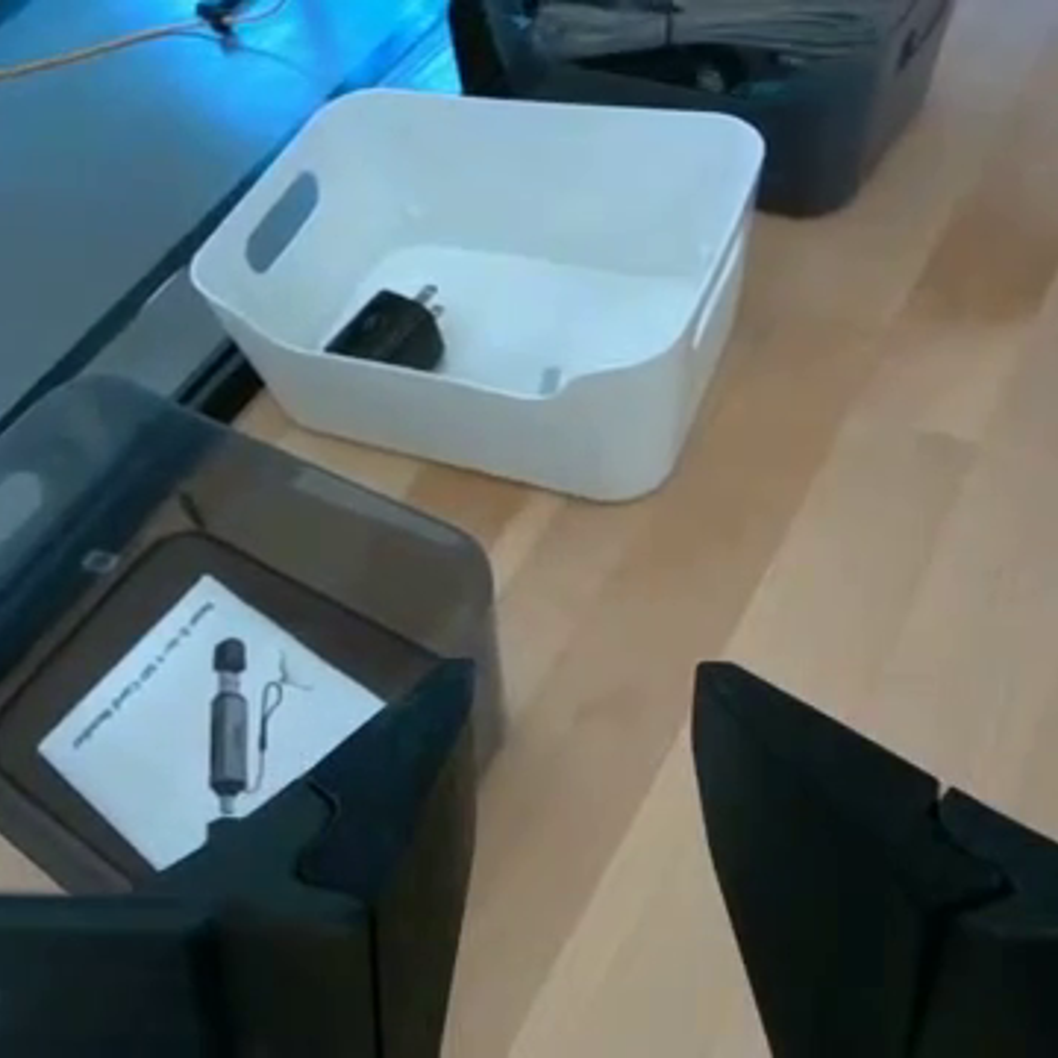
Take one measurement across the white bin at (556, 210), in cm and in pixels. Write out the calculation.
Real size: about 15.1 cm
Edge pixels: (426, 458), (505, 102)
Apparent size = sqrt((505 - 426)^2 + (458 - 102)^2) = 365 px
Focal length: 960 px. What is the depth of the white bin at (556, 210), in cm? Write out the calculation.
Depth = focal length * real size / apparent size = 960 * 15.1 / 365 = 39.7 cm
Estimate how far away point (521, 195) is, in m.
0.417
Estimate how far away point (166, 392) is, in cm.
41.7
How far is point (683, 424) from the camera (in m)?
0.349
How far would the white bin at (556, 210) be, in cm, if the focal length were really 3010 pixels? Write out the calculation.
Depth = focal length * real size / apparent size = 3010 * 15.1 / 365 = 124.5 cm
